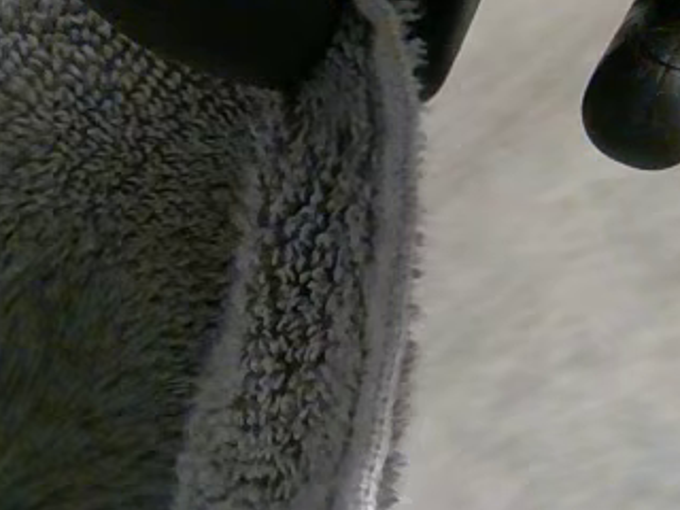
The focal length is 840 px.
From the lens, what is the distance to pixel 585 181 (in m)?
0.655

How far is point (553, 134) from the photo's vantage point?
0.667 meters

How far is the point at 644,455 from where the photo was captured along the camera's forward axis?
629 millimetres

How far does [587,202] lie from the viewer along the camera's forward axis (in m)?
0.654

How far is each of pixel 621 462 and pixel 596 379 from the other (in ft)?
0.207

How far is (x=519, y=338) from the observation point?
2.198ft

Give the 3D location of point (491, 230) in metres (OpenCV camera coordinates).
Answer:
(0.125, -0.020, 0.683)

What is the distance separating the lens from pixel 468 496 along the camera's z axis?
26.73 inches

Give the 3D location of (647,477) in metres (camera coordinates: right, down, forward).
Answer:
(0.229, 0.165, 0.629)

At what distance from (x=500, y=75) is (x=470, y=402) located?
0.269 m

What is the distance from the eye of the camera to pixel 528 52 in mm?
678

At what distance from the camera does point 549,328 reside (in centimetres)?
66.1

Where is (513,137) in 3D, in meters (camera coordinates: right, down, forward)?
(0.143, -0.097, 0.679)

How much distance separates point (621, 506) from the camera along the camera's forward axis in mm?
634

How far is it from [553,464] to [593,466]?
3.0 centimetres
